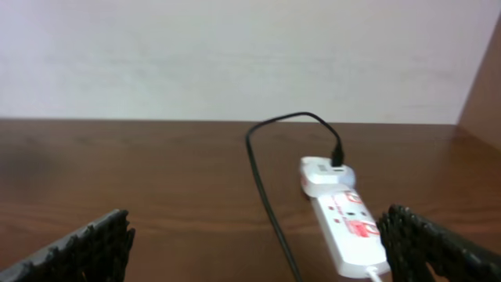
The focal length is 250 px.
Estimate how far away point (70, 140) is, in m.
0.528
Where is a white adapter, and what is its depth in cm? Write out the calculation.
Position in the image: (347, 222)
Edge pixels: (320, 224), (364, 206)
Apparent size = √((364 - 320)² + (224 - 206)²) = 48 px
Real size ≈ 6.4 cm
Depth = focal length × real size / apparent size = 250 × 6.4 / 48 = 33.3 cm
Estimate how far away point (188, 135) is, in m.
0.555
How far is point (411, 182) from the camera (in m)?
0.416
